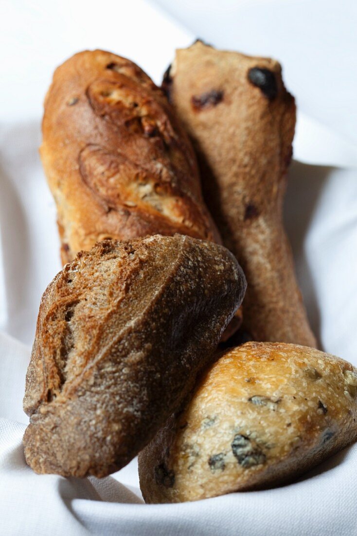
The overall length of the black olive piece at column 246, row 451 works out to 1.0 cm.
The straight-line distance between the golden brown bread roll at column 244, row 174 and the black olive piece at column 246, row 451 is 16.7 cm.
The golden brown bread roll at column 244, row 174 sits 39.4 cm from the camera.
